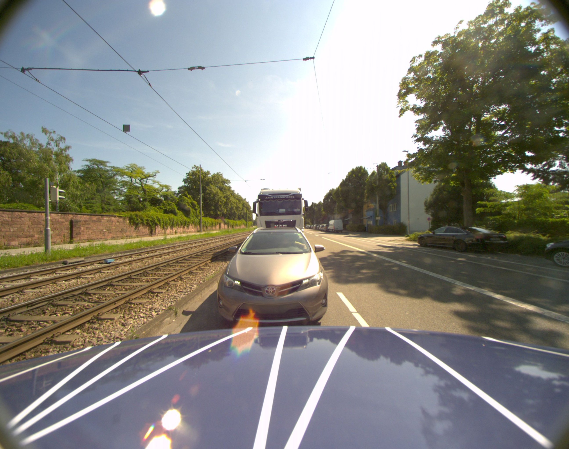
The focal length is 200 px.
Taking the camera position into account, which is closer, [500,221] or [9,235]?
[9,235]

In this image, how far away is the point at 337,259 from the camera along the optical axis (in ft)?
29.7

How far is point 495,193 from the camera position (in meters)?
16.2

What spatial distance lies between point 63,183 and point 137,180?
14137 millimetres

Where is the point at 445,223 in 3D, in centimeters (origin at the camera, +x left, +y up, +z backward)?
(-1609, 38, -2007)

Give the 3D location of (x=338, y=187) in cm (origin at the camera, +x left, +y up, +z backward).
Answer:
(-1379, 1017, -5228)

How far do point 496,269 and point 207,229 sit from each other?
38.4 m

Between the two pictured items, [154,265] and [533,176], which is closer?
[154,265]

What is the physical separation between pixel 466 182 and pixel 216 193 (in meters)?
46.1

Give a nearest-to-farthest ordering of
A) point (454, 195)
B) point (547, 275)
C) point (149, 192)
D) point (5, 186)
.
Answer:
1. point (547, 275)
2. point (454, 195)
3. point (5, 186)
4. point (149, 192)

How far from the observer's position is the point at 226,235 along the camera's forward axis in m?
27.8

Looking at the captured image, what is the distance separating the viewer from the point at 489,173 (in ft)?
42.3

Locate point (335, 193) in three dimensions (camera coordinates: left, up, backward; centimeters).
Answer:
(-1317, 879, -5241)

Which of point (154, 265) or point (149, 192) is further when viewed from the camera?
point (149, 192)

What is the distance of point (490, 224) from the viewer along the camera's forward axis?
626 inches

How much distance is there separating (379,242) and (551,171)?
21.6 metres

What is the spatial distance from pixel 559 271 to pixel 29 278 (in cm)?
1759

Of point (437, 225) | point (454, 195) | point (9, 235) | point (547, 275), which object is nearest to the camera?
point (547, 275)

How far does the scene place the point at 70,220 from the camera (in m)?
13.5

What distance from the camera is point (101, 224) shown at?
1570cm

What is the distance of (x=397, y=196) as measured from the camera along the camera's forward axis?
32.2m

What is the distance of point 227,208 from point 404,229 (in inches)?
1893

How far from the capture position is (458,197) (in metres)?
18.7
